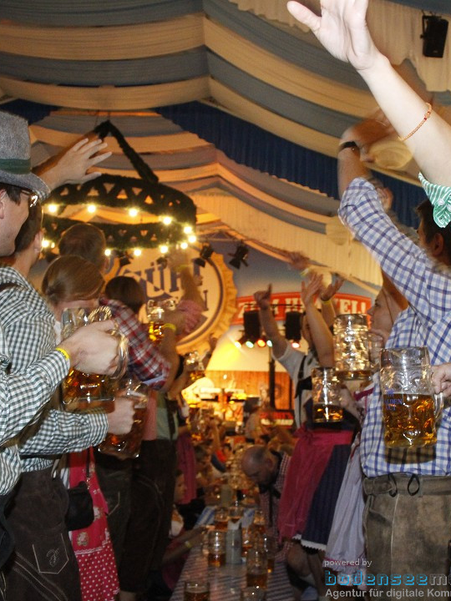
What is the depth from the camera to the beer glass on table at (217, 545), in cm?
406.2
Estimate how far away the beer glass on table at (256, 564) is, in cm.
353.5
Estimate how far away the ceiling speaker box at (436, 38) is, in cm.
344.9
